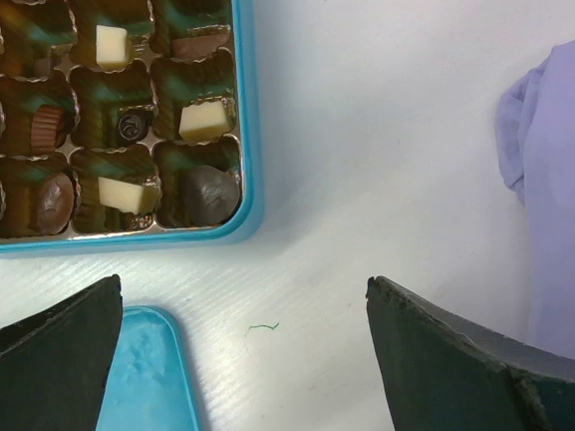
### Is the dark chocolate at (57, 195) further left than the gripper is?
yes

### Is the white block at (133, 198) further left than the gripper is?
yes

### How far must I push the gripper forward so the fingertips line up with the dark chocolate at (57, 195)?
approx. 8.5 cm

### Camera-to-white block at (133, 198) range?
approx. 23.0 cm

